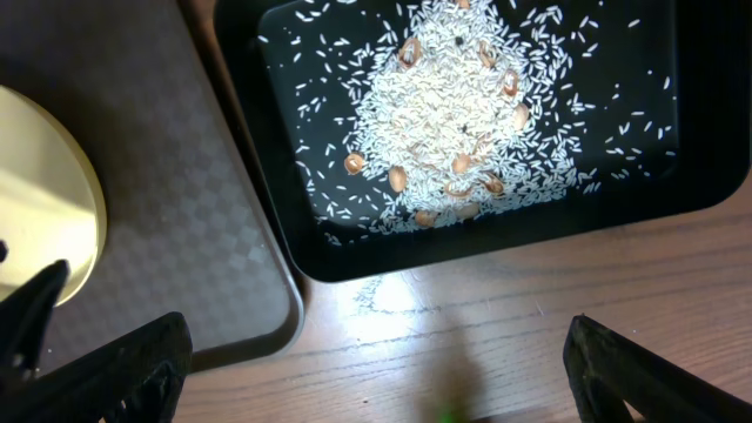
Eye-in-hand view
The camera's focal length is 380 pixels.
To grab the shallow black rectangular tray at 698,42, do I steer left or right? With respect to the fingers, the shallow black rectangular tray at 698,42 is located on the right.
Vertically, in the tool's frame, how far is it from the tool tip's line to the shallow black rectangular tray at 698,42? In the end effector frame, the vertical misalignment between the approach axis and the shallow black rectangular tray at 698,42 is 6.8 cm up.
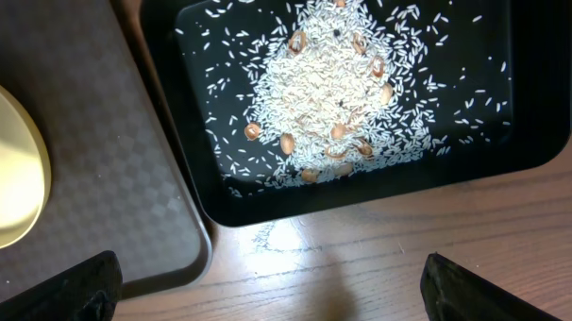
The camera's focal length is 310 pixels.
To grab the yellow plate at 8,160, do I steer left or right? With respect to the fingers, the yellow plate at 8,160 is located on the left.
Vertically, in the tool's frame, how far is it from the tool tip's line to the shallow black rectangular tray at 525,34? In the end effector frame, the vertical misalignment between the approach axis and the shallow black rectangular tray at 525,34 is 6.8 cm up.
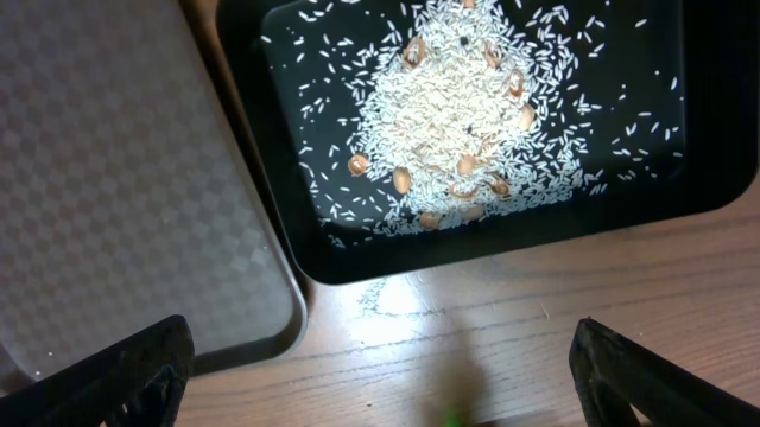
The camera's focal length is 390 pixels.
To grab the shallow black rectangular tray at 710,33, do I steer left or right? With respect to the fingers, the shallow black rectangular tray at 710,33 is located on the right.
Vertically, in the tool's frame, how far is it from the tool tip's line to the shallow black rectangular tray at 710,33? In the end effector frame, the vertical misalignment between the approach axis and the shallow black rectangular tray at 710,33 is 7.3 cm up.
